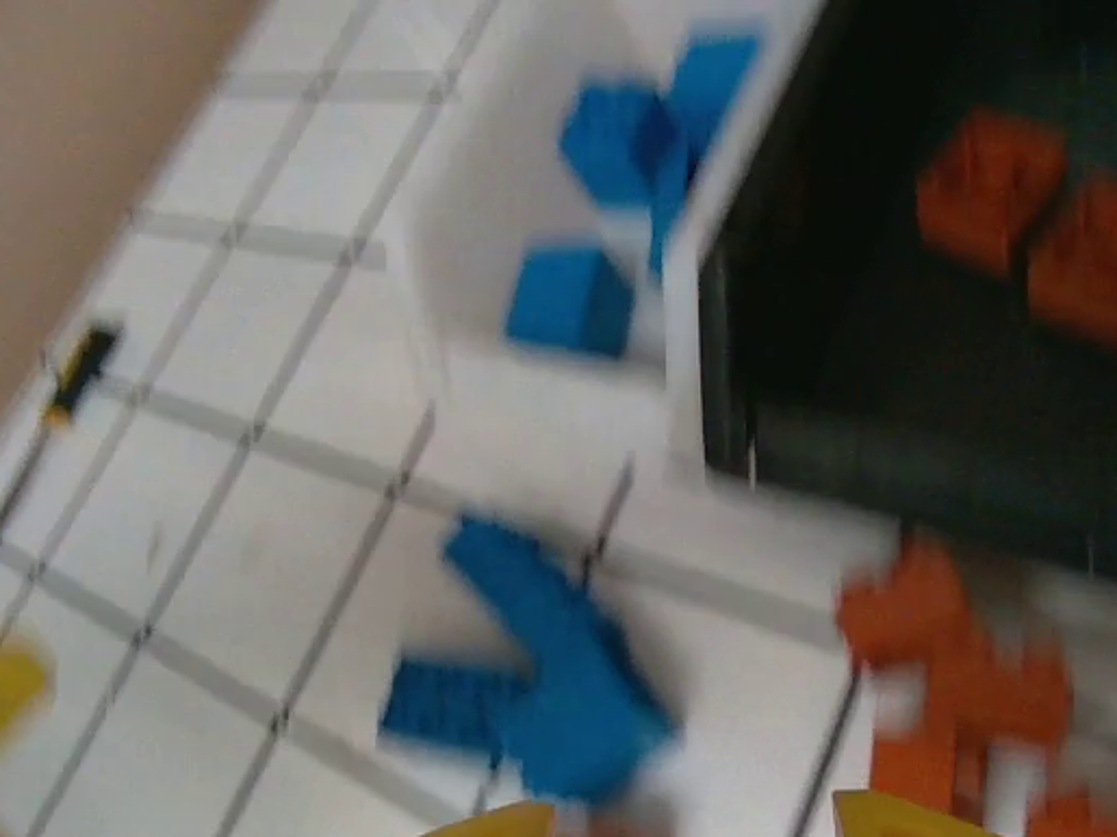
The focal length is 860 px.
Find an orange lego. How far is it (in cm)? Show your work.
Position in the image: (990, 183)
Edges: (939, 156), (1040, 216)
Apparent span = √((1040 - 939)² + (216 - 156)²) = 117 px
True span ≈ 3.7 cm
Depth = focal length × true span / apparent span = 860 × 3.7 / 117 = 27.2 cm
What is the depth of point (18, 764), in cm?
37.6
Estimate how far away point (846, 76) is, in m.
0.238
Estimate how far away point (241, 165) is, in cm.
48.4
